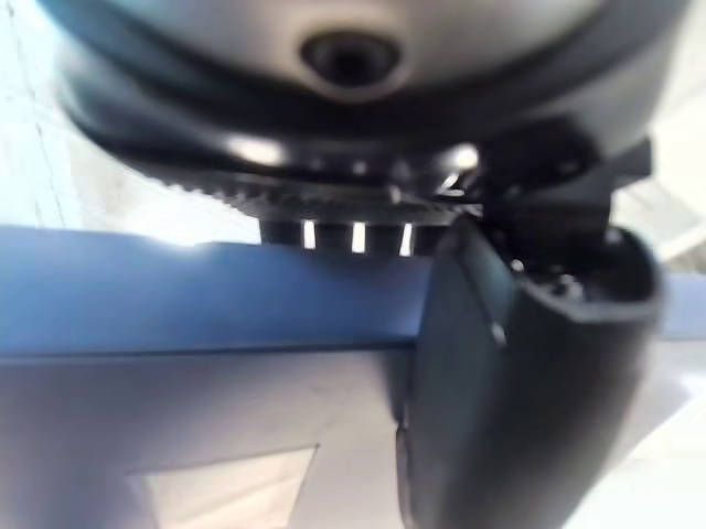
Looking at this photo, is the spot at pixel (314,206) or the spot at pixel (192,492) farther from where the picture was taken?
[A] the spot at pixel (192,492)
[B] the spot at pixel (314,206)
A
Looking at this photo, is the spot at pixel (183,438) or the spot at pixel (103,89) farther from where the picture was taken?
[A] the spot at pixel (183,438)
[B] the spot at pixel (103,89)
A
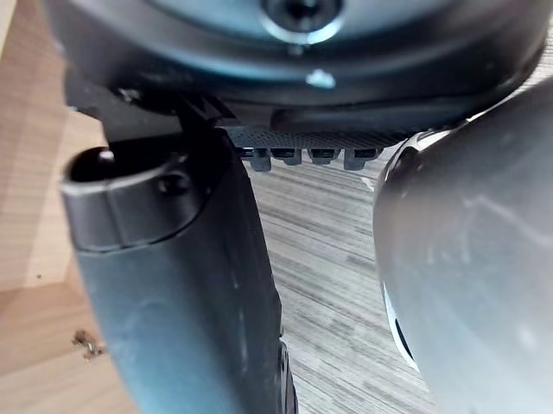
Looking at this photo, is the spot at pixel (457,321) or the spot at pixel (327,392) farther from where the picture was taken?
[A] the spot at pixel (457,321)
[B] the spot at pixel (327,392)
B
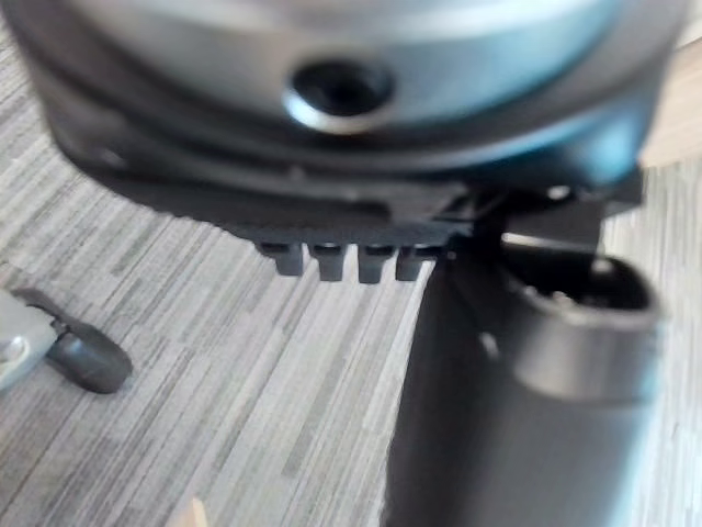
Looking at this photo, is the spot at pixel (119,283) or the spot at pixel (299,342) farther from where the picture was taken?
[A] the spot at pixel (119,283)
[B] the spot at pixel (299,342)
B
